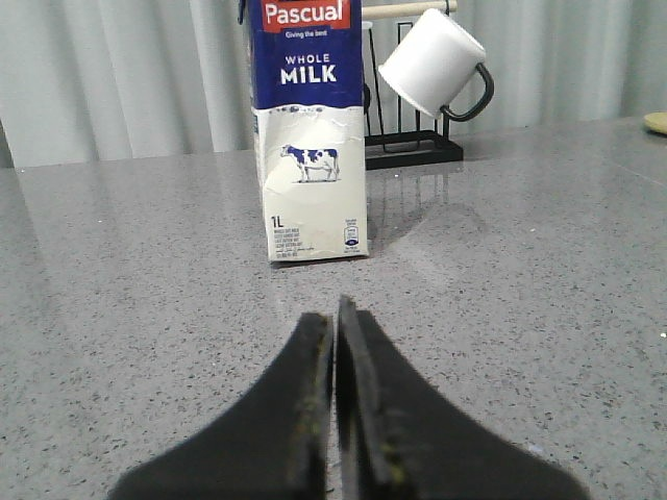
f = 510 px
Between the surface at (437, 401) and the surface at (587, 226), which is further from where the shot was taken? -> the surface at (587, 226)
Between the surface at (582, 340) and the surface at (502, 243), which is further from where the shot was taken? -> the surface at (502, 243)
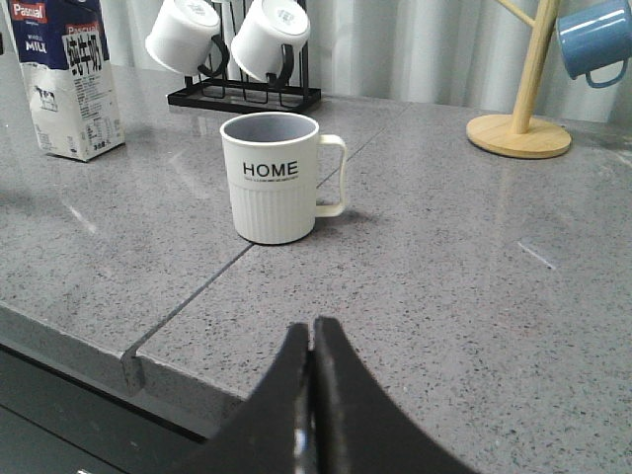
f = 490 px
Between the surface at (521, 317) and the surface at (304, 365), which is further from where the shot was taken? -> the surface at (521, 317)
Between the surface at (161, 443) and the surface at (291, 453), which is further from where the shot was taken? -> the surface at (161, 443)
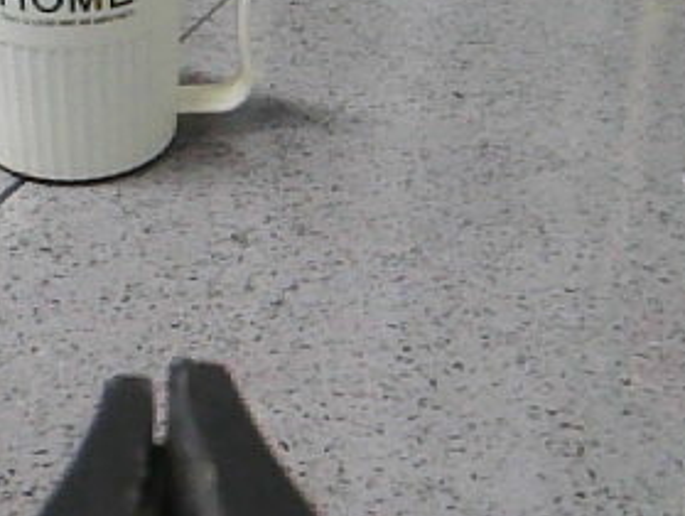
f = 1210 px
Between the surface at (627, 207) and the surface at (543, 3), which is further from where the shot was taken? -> the surface at (543, 3)
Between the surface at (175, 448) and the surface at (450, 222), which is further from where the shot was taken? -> the surface at (450, 222)
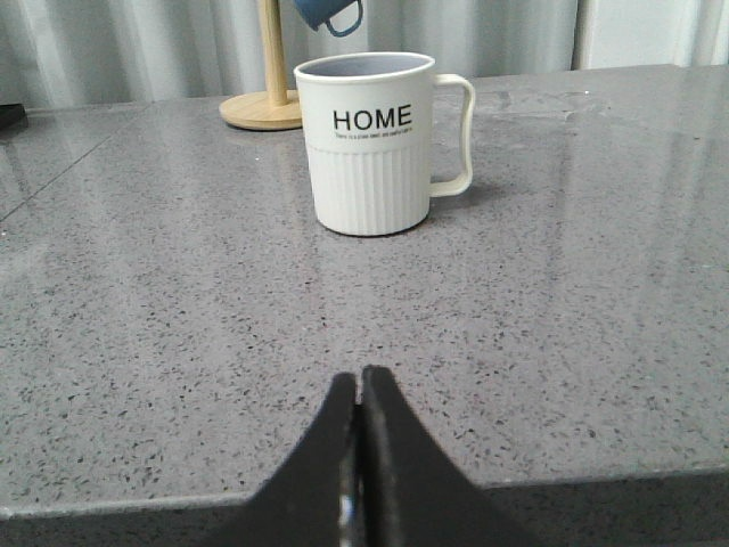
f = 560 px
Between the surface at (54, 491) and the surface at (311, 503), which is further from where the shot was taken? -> the surface at (54, 491)
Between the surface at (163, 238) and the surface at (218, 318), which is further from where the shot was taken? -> the surface at (163, 238)
